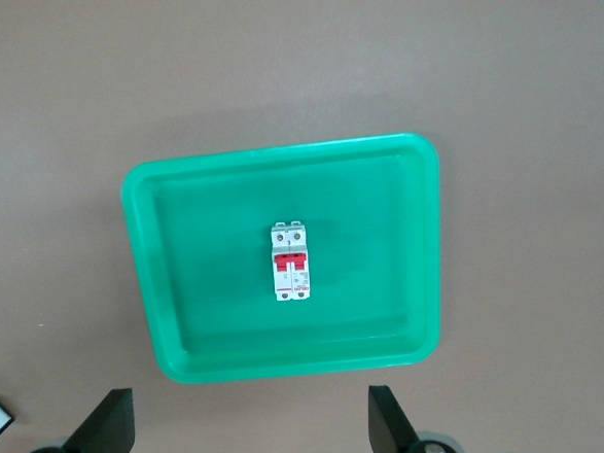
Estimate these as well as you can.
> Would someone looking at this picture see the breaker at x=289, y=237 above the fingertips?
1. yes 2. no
1
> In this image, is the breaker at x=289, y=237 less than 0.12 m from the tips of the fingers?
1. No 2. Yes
1
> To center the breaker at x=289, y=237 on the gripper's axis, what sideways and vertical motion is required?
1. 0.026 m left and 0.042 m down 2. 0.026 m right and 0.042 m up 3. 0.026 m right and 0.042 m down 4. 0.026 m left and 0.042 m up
2
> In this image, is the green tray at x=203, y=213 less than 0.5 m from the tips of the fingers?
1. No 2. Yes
2
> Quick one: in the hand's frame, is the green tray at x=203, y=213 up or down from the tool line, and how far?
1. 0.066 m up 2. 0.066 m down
1
